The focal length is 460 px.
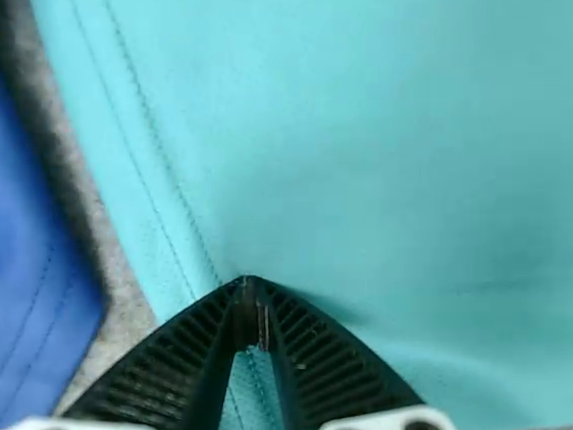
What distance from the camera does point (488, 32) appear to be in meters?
0.104

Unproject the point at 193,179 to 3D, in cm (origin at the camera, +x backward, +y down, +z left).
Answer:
(-11.3, -0.9, 2.3)

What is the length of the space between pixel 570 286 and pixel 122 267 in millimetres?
114

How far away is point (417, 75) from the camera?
10.7cm

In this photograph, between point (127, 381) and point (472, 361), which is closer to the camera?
point (127, 381)

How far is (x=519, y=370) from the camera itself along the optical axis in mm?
126

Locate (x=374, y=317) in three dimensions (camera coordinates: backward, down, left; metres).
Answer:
(-0.121, 0.027, -0.023)

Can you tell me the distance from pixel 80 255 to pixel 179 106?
0.145ft

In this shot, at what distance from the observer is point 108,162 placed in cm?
10.9

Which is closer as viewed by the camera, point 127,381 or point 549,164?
point 127,381

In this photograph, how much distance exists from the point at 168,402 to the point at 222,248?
0.044 meters

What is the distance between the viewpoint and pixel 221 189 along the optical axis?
0.114 meters

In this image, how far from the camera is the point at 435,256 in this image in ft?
0.386

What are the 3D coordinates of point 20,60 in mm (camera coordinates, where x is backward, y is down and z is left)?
(-101, -34, 59)

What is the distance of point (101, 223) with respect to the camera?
11.5 centimetres

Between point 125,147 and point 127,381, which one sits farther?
point 125,147

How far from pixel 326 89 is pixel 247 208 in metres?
0.035

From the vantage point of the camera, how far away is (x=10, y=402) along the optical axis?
0.124 meters

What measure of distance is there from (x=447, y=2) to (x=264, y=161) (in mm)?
53

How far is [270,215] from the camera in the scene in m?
0.116

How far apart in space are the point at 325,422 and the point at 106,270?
7.0 cm
